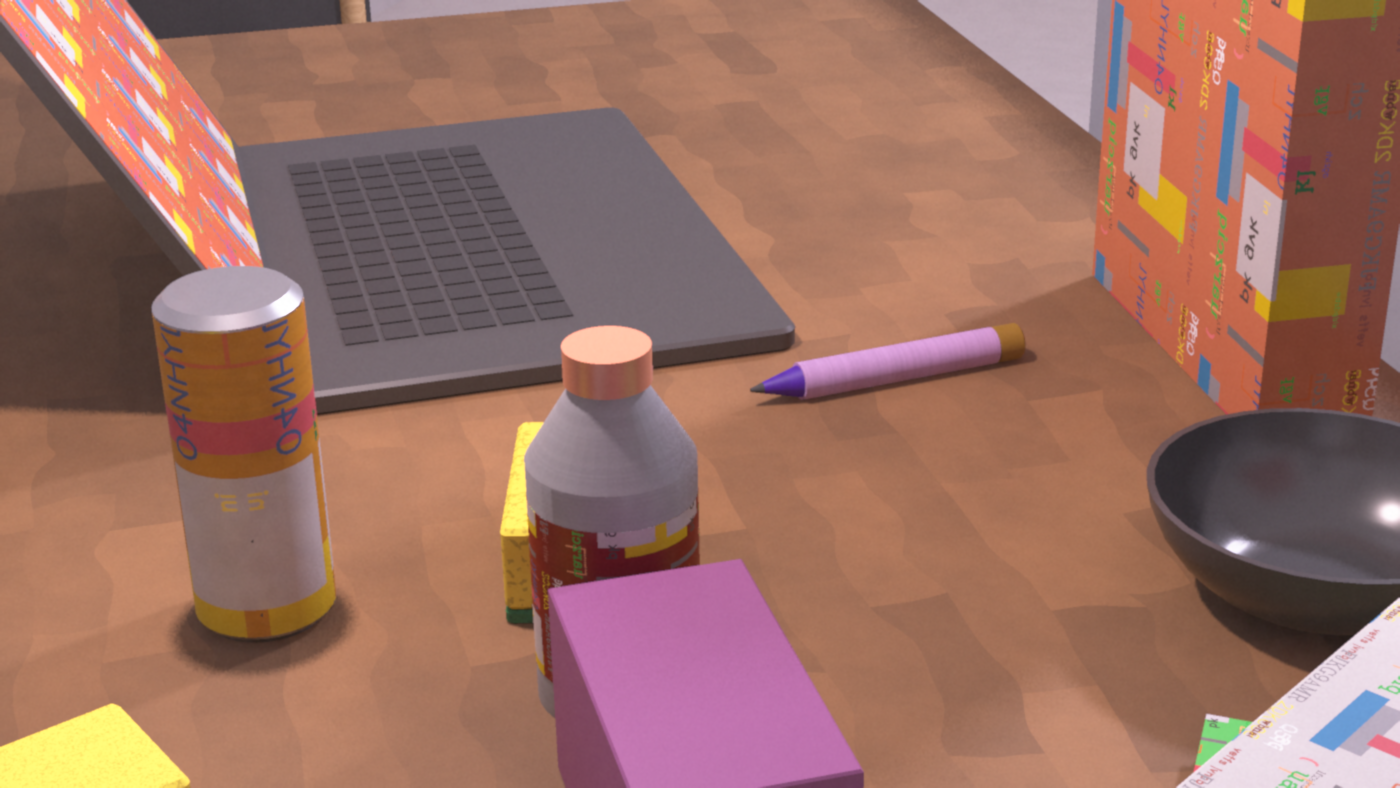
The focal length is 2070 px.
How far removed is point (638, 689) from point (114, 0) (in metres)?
0.68

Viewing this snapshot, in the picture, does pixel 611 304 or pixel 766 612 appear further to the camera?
pixel 611 304

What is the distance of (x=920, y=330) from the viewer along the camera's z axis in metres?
1.02

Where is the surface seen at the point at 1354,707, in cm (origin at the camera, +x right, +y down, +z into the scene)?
(14.1, 6.8, 44.6)

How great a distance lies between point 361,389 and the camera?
3.098 feet

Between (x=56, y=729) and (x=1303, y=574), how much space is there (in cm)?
42.3

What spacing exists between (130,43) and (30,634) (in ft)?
1.40

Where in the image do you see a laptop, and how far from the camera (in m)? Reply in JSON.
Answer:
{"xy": [405, 222], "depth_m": 1.124}

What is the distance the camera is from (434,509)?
34.02 inches

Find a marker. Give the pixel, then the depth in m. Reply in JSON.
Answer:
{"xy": [897, 362], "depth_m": 0.955}

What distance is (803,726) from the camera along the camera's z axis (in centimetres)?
59.9

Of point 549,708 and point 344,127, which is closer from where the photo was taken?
point 549,708

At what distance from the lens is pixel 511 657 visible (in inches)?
30.04

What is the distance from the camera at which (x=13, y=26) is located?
33.29 inches

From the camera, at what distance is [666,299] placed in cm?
102.7

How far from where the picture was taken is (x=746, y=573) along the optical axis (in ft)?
2.22

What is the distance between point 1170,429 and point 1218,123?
13.6 centimetres

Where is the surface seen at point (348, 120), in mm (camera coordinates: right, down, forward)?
(-225, -175, 1322)

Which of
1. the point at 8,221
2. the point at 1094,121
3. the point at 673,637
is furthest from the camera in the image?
the point at 1094,121
